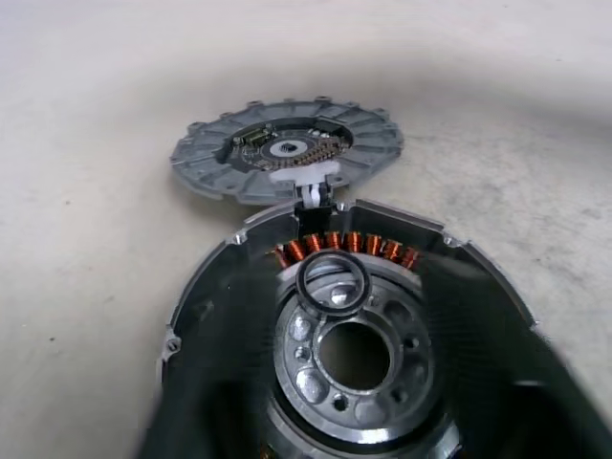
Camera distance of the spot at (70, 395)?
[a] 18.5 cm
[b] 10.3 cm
[b] 10.3 cm
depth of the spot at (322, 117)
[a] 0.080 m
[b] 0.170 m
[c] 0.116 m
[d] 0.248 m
[b] 0.170 m
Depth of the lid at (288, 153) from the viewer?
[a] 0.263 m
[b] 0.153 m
[b] 0.153 m
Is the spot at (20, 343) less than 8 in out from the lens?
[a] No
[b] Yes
[b] Yes
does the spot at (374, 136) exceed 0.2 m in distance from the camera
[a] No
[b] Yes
[a] No
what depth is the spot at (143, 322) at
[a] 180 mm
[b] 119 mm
[b] 119 mm
